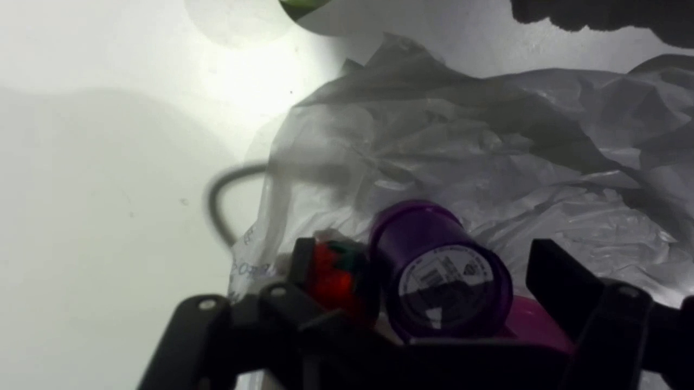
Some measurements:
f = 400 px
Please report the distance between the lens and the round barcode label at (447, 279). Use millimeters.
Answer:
~147 mm
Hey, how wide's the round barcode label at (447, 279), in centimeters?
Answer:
~3.6 cm
